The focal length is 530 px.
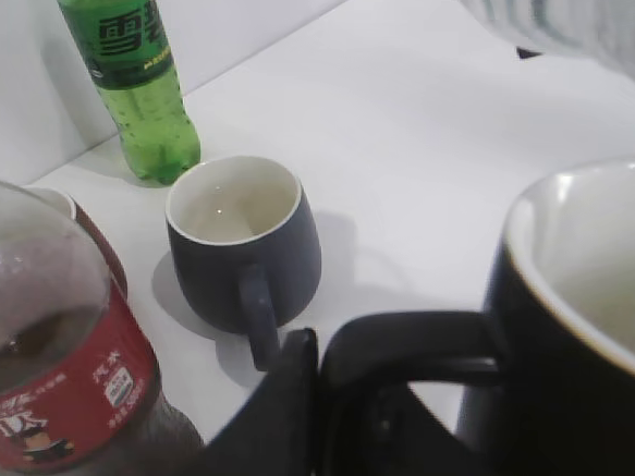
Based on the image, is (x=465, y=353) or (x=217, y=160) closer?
(x=465, y=353)

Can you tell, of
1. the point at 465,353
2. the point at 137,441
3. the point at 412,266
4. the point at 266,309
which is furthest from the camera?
the point at 412,266

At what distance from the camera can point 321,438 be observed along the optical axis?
0.087 m

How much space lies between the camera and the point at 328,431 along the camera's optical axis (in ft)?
0.279

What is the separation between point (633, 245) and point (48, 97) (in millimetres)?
471

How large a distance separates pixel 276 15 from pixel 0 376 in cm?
55.5

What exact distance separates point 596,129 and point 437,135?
0.133 metres

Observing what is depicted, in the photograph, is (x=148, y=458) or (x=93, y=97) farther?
(x=93, y=97)

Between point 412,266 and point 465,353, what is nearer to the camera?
point 465,353

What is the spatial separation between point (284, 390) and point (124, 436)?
0.407 ft

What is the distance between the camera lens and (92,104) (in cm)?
49.1

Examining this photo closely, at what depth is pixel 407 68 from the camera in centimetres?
55.7

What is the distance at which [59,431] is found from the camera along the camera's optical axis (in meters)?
0.166

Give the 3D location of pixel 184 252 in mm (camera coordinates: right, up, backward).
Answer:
(-74, -8, -299)

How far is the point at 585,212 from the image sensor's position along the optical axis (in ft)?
0.355

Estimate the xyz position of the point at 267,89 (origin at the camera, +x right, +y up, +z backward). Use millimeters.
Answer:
(-52, 153, -550)

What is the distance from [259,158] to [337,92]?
22.7 cm

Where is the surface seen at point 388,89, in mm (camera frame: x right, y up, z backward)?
(70, 147, -530)

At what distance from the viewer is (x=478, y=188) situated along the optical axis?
0.418 meters

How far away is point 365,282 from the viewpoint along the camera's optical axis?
0.362 metres

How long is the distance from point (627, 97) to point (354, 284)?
1.070 ft

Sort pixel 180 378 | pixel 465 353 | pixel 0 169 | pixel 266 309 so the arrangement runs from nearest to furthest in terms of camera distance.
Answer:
pixel 465 353 → pixel 266 309 → pixel 180 378 → pixel 0 169

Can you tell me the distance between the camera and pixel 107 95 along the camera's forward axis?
39.7cm
